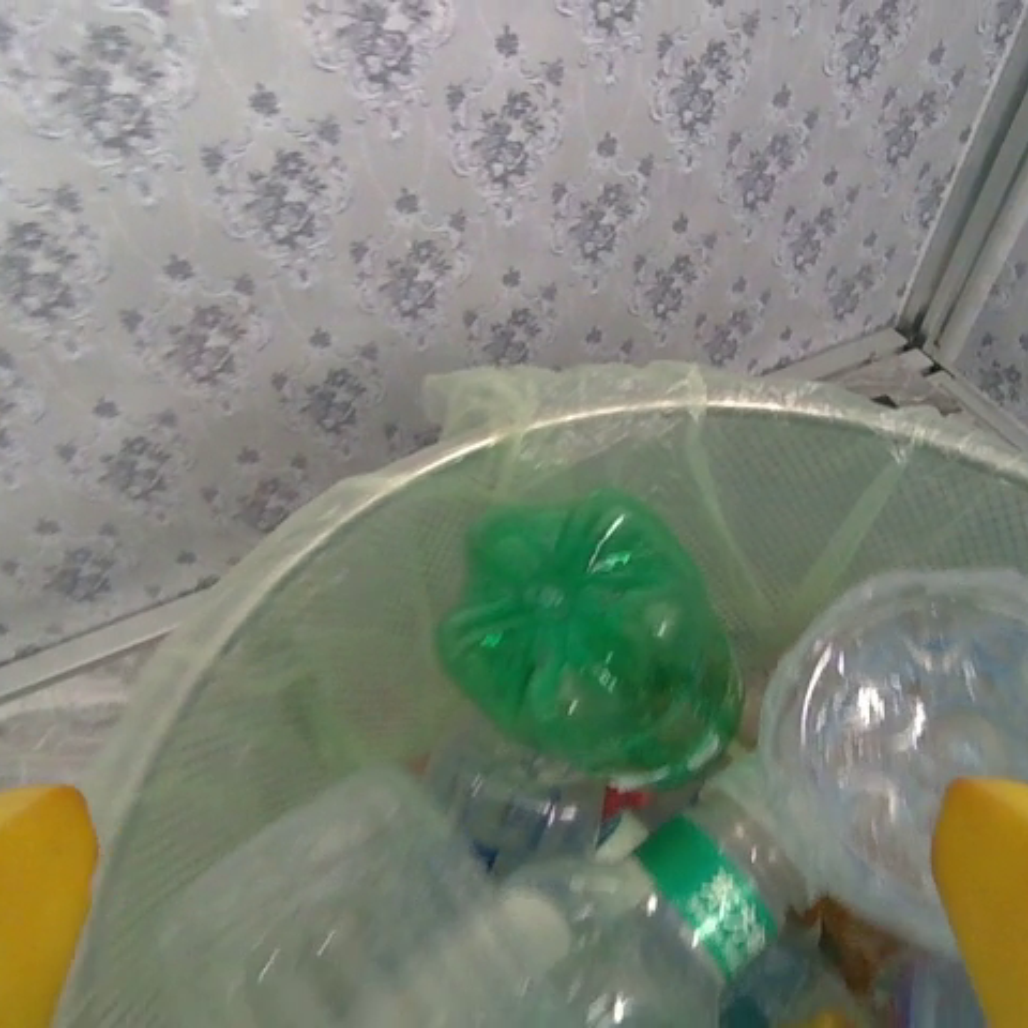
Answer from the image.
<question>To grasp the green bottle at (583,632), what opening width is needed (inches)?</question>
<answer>About 2 inches.</answer>
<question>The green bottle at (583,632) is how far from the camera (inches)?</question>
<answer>About 7 inches.</answer>
